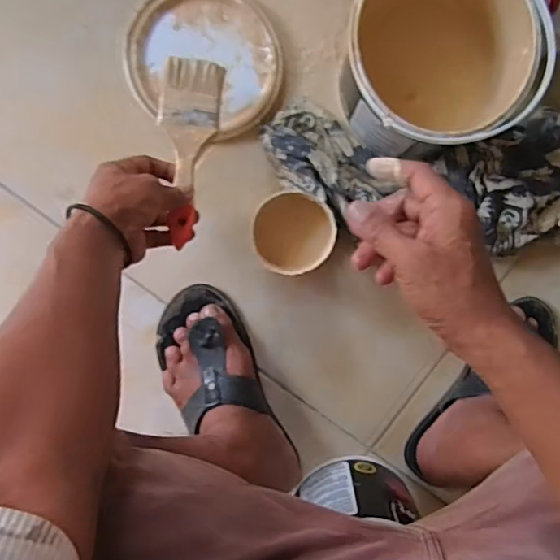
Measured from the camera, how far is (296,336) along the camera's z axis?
692mm

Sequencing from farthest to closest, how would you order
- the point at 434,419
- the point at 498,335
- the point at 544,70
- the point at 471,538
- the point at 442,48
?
the point at 434,419 → the point at 442,48 → the point at 544,70 → the point at 471,538 → the point at 498,335

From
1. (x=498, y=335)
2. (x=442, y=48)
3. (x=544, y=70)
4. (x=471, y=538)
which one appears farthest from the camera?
(x=442, y=48)

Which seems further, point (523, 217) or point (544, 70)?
point (523, 217)

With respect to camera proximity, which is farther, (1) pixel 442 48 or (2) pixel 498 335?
(1) pixel 442 48

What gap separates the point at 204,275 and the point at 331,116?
0.830 feet

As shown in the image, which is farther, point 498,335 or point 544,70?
point 544,70

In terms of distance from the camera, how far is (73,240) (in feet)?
1.472

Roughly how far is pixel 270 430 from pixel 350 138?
1.198 ft

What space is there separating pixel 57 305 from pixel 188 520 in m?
0.176

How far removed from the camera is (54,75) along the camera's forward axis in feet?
2.271

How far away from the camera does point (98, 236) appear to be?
0.465 meters

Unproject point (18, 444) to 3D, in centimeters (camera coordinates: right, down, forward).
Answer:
(-13.7, 8.9, 31.9)

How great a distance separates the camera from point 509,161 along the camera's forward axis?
617mm

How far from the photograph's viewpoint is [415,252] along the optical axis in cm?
34.3

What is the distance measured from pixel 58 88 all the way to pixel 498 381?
612 mm

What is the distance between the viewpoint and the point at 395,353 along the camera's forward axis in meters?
0.698

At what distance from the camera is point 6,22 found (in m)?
0.686

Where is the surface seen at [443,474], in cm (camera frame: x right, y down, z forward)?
(20.0, 23.6, 63.0)

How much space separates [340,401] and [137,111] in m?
0.439

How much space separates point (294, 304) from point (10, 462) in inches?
16.02

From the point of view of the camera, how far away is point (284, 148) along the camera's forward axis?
63.3 cm

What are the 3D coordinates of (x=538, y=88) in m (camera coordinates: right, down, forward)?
(0.249, -0.185, 0.483)
